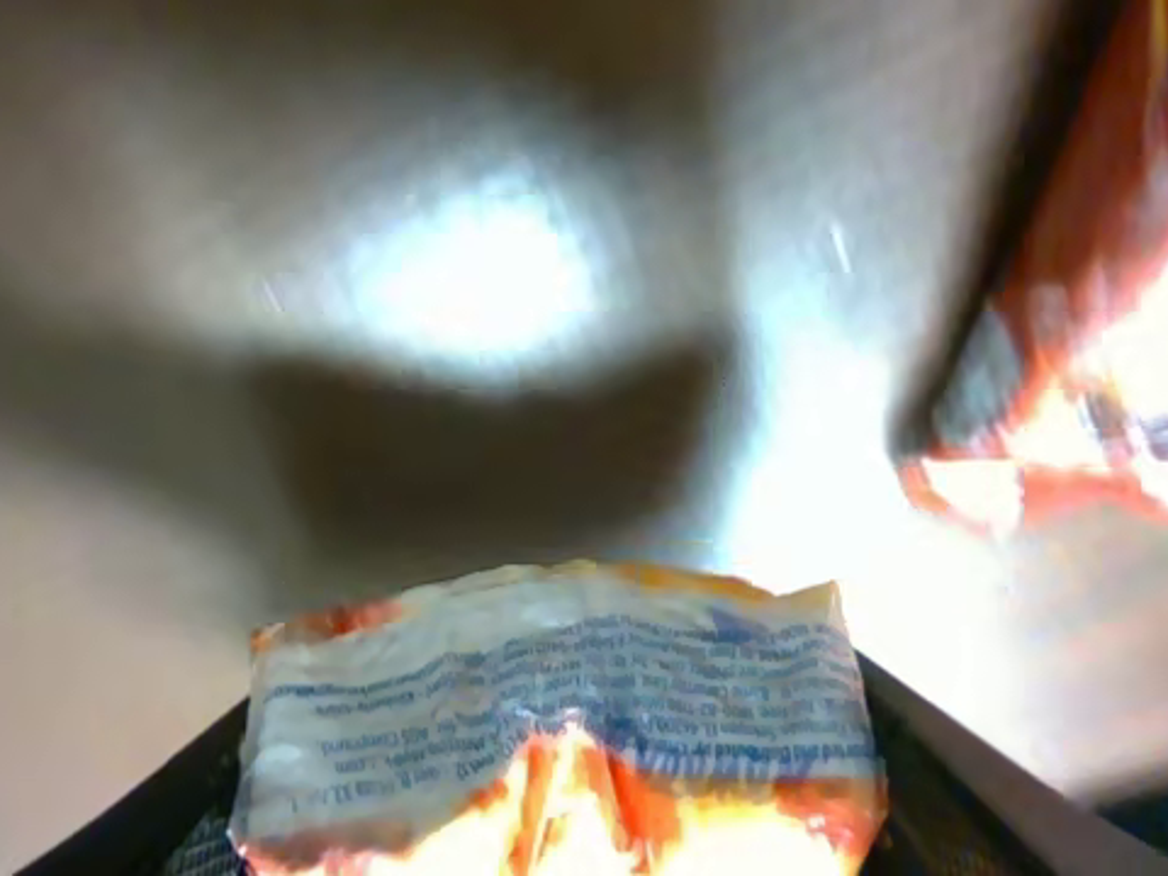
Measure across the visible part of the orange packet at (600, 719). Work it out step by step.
Real size ≈ 5.5 cm
Edge pixels: (246, 719), (869, 719)
Size in pixels = 869 - 246 = 623 px
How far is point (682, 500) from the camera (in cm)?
10.5
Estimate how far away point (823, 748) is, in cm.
6.7
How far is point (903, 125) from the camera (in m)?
0.07
